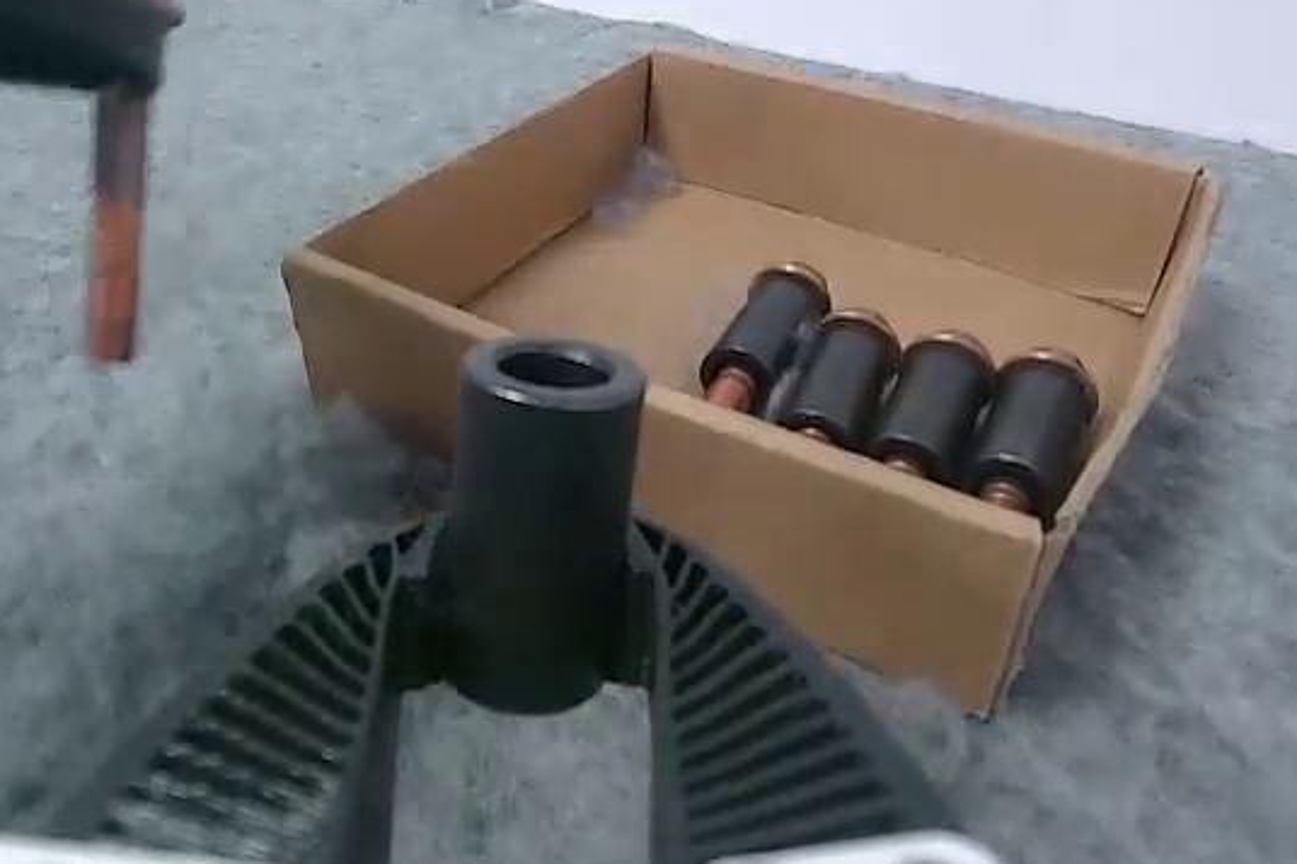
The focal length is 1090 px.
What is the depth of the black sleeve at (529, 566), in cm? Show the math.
Real size ≈ 3.6 cm
Edge pixels: (517, 713), (548, 339)
Apparent size = √((548 - 517)² + (713 - 339)²) = 375 px
Depth = focal length × real size / apparent size = 1090 × 3.6 / 375 = 10.5 cm
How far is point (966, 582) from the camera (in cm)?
16.0
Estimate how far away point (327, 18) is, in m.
0.50
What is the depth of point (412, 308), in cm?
20.2
